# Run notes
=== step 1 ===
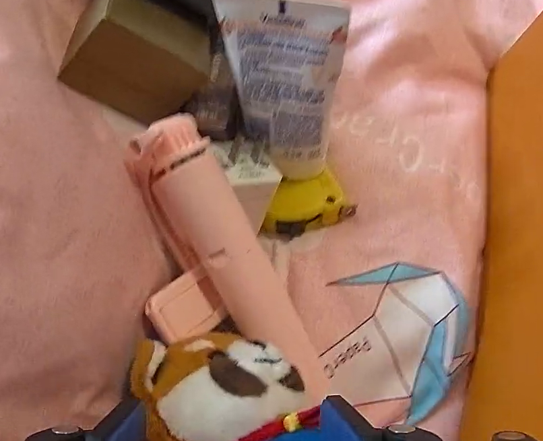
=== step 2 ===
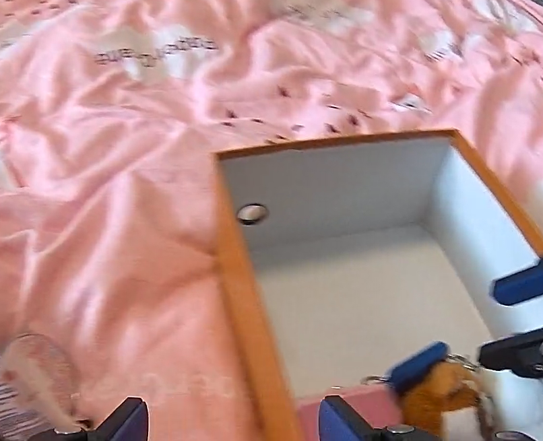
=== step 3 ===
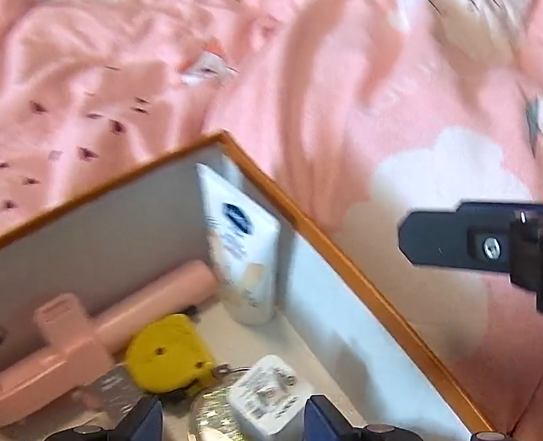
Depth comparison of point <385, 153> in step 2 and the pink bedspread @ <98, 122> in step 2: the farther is the pink bedspread @ <98, 122> in step 2.
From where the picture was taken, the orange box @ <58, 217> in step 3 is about 23.1 centimetres away.
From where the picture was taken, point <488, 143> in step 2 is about 49.7 centimetres away.
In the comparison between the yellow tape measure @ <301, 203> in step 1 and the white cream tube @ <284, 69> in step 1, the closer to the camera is the white cream tube.
